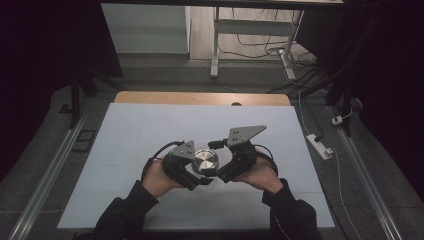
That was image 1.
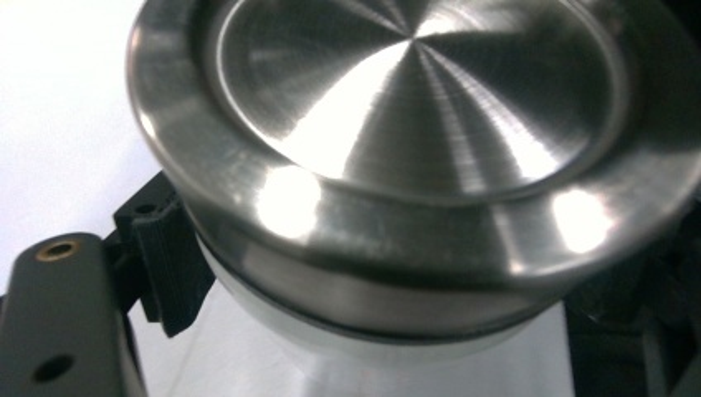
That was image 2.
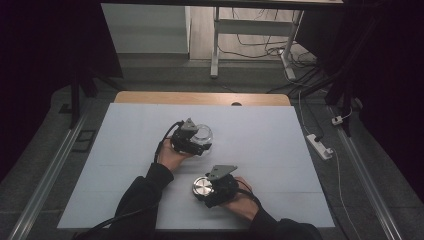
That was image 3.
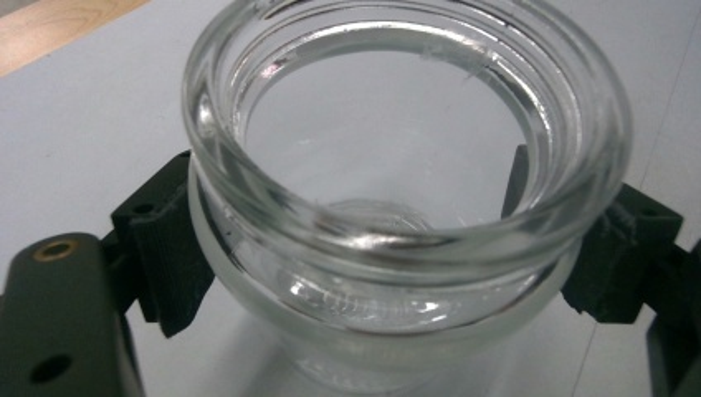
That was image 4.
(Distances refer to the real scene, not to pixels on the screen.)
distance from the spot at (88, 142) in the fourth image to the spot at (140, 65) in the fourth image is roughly 6 cm
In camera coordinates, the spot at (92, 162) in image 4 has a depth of 16 cm.
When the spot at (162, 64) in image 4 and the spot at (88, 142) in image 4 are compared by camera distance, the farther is the spot at (162, 64) in image 4.
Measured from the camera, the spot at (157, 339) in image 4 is 13 cm away.
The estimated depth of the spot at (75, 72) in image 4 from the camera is 20 cm.
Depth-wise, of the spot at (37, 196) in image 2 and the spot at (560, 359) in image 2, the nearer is the spot at (560, 359) in image 2.
